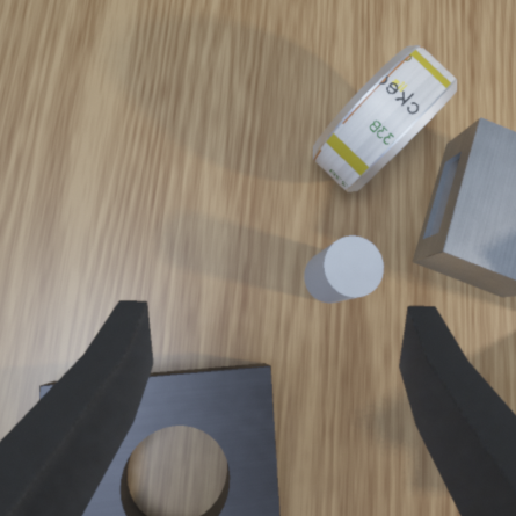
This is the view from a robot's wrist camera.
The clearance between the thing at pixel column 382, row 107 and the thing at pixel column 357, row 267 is 0.03 m.
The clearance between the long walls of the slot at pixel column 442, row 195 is 0.02 m.
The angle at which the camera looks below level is 80°.
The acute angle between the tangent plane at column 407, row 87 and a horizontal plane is 2°.
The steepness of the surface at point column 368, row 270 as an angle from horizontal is 0°.
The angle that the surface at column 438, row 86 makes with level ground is 18°.
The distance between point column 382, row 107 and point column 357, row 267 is 0.08 m.
